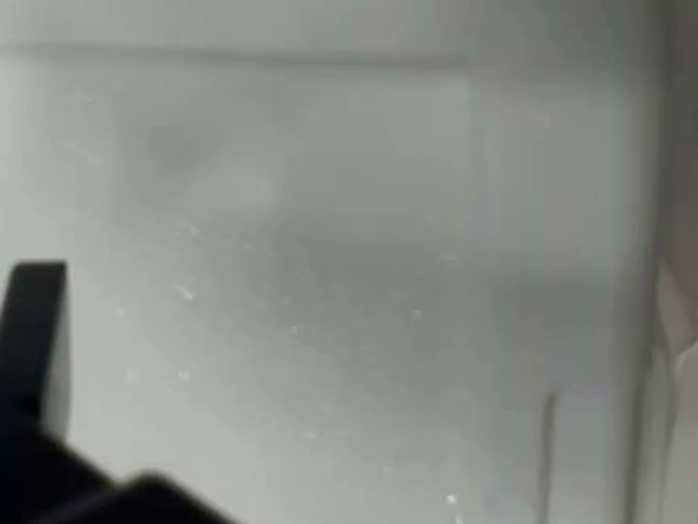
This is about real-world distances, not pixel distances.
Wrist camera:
line length the spot at pixel x=534, y=477 to the spot at pixel x=548, y=373:
1.8 cm
Euclidean distance the spot at pixel x=167, y=61 to the spot at pixel x=659, y=13:
6.5 cm
closer to camera (the spot at pixel x=636, y=79 vs the spot at pixel x=534, y=477):
The spot at pixel x=636, y=79
estimated depth of the spot at pixel x=167, y=61:
16.7 cm
